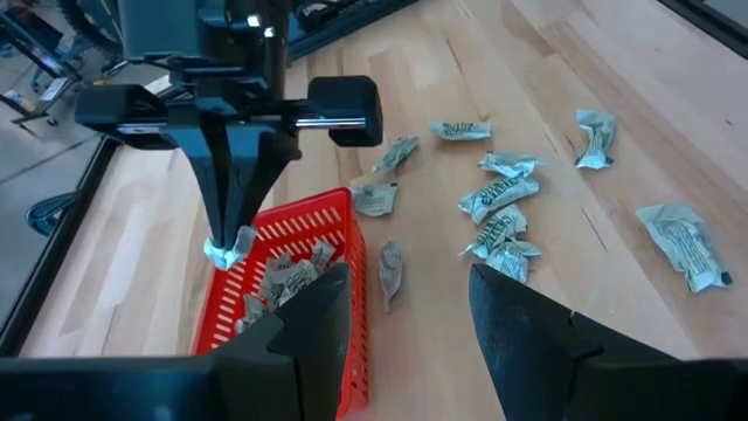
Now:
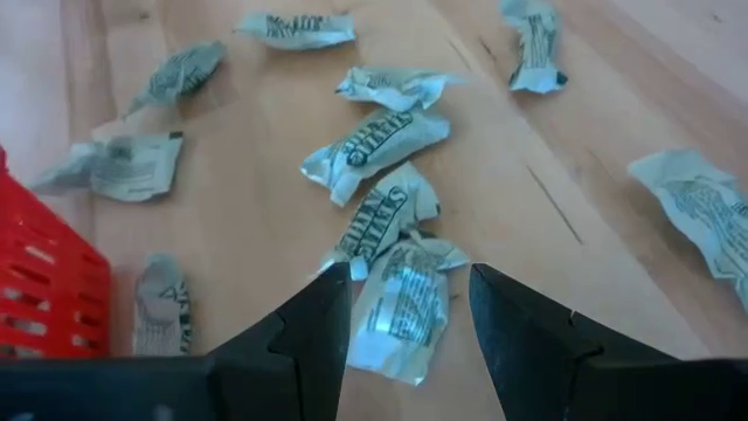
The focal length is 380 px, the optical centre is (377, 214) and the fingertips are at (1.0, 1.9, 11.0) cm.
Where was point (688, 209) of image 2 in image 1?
[665, 235]
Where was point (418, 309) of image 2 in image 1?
[510, 272]
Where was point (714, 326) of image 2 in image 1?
[673, 295]
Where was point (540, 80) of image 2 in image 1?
[594, 162]
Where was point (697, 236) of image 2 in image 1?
[667, 249]
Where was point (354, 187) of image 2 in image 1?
[484, 214]
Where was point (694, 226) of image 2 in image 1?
[667, 244]
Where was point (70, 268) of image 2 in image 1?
[360, 240]
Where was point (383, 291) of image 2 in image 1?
[494, 261]
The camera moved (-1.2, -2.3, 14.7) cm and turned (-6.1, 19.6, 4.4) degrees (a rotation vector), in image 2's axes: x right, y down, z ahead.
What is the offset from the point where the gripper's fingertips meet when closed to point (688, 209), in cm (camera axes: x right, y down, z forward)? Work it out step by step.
Same point in image 1: (665, 235)
Lens distortion: small
With the camera's turn undone = (665, 235) rotated by (6.1, -19.6, -4.4) degrees = (497, 180)
Disparity in x = 497 - 688 = -191 px
Pixels from centre = 497 - 377 = 120 px
Depth = (focal length · move right - pixels from centre · move ahead) / disparity = (380 · (-1.2) - 120 · 14.7) / (-191) = (-456 - 1764) / (-191) = -2220 / (-191) = 11.6 cm
Right of the camera = (x - centre x) · depth / focal length = (688 - 377) · 11.6 / 380 = 9.5 cm
Down from the camera = (y - centre y) · depth / focal length = (209 - 214) · 11.6 / 380 = -0.2 cm
From the fingertips = (right, down, depth) - fingertips = (9.5, -0.2, 11.6) - (1.0, 1.9, 11.0) = (8.5, -2.1, 0.6) cm
Would closing now pinch that exact spot? no
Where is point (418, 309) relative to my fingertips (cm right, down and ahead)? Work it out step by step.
Same point in image 1: (510, 272)
Lens distortion: small
With the camera's turn undone = (510, 272) rotated by (6.1, -19.6, -4.4) degrees = (377, 224)
Disparity in y = 224 - 309 = -85 px
Pixels from centre = 224 - 214 = 10 px
Depth = (focal length · move down - pixels from centre · move ahead) / disparity = (380 · (-2.3) - 10 · 14.7) / (-85) = (-874 - 147) / (-85) = -1021 / (-85) = 12.0 cm
Right of the camera = (x - centre x) · depth / focal length = (418 - 377) · 12.0 / 380 = 1.3 cm
Down from the camera = (y - centre y) · depth / focal length = (309 - 214) · 12.0 / 380 = 3.0 cm
From the fingertips = (right, down, depth) - fingertips = (1.3, 3.0, 12.0) - (1.0, 1.9, 11.0) = (0.3, 1.1, 1.0) cm
Would closing now pinch that exact spot? maybe
